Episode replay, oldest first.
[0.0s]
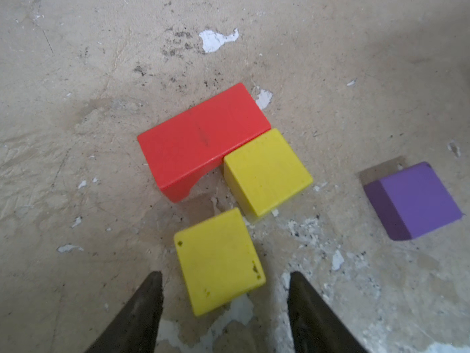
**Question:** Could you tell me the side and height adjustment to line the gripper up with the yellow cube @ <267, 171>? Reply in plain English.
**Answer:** Shift it 2.0 cm to the right and 3.7 cm up.

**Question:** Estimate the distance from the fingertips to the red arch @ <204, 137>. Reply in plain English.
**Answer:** 6.2 cm, roughly.

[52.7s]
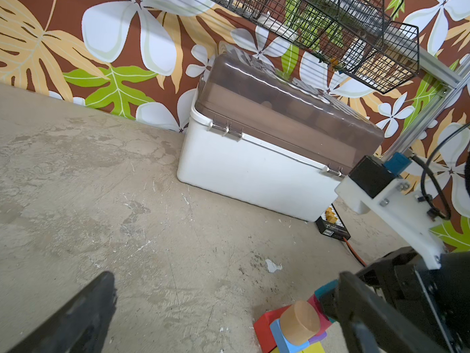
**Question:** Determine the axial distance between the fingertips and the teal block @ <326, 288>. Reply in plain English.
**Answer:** Approx. 9.1 cm.

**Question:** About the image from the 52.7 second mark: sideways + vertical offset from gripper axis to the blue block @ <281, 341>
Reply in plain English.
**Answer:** Translate 5.9 cm to the right and 17.4 cm down.

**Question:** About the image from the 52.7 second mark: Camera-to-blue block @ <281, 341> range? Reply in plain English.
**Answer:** 23.1 cm from the camera.

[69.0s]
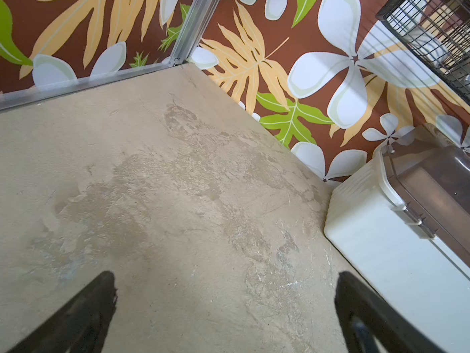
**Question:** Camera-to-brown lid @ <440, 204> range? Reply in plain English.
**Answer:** The camera is 30.1 cm from the brown lid @ <440, 204>.

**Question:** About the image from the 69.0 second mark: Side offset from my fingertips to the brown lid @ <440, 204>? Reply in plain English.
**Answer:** 29.3 cm to the right to line up with the brown lid @ <440, 204>.

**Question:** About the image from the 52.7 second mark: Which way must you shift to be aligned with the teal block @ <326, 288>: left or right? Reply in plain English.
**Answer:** That's right.

